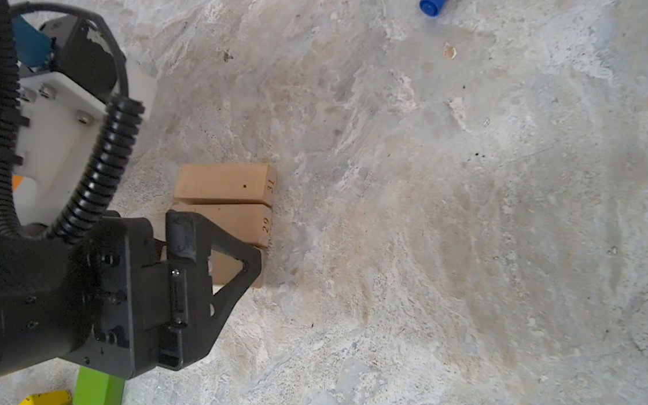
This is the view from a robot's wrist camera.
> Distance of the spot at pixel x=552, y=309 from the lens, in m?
Looks like 0.198 meters.
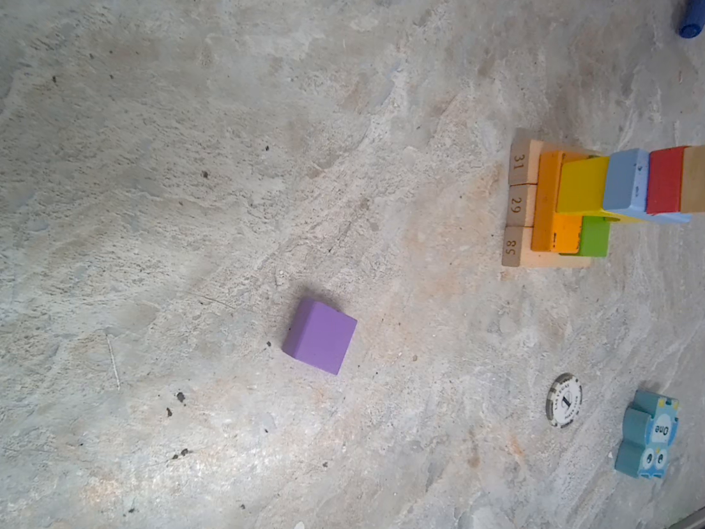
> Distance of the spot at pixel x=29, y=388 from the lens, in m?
Looks like 0.163 meters.
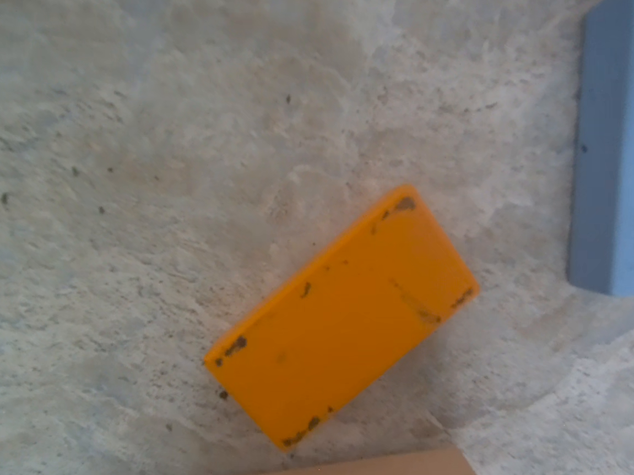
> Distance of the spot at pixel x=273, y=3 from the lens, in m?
Looks like 0.089 meters.
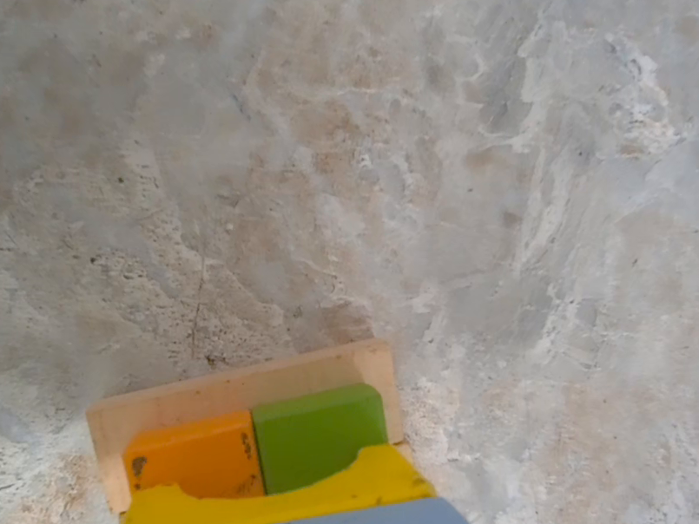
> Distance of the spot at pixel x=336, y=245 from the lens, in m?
Looks like 0.158 meters.
